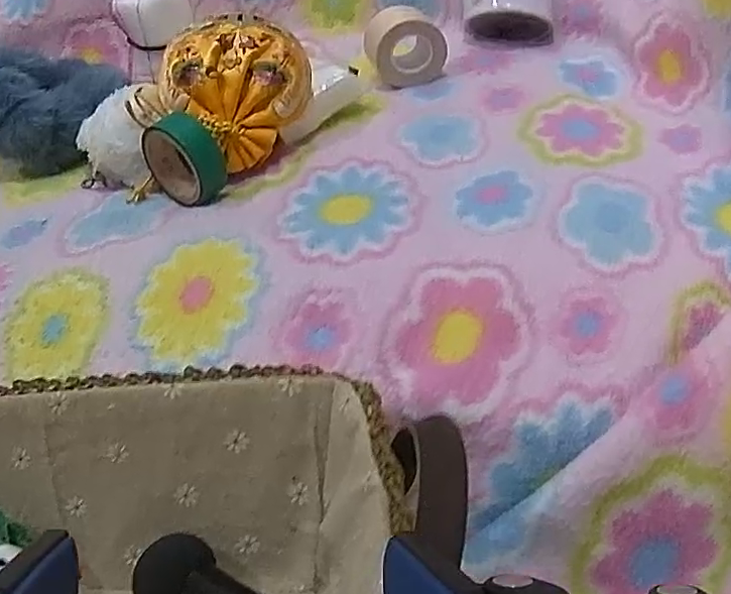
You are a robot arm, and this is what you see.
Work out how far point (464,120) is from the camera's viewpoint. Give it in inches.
Roughly 16.2 in from the viewpoint.

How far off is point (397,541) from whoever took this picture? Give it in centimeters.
Roughly 12.2 cm from the viewpoint.

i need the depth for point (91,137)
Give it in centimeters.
Around 38.9 cm.

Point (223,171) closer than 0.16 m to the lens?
No.

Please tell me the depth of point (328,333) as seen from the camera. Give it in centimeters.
About 29.6 cm from the camera.

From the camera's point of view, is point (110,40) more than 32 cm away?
Yes.

